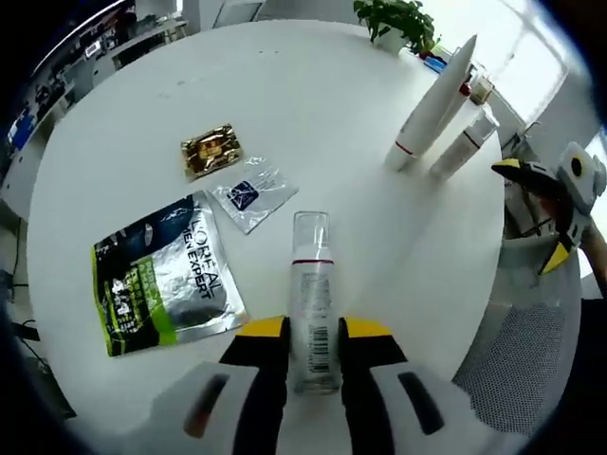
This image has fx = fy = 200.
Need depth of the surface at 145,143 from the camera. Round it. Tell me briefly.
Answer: I'd say 18 cm.
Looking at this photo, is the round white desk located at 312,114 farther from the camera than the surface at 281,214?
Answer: Yes.
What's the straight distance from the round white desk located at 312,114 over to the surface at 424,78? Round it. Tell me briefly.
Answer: Approximately 61 cm.
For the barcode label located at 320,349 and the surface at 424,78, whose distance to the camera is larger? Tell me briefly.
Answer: The surface at 424,78, I'd say.
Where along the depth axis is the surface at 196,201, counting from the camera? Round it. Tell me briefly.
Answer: It's 16 cm away.
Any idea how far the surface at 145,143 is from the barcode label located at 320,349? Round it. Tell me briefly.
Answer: My estimate is 29 cm.
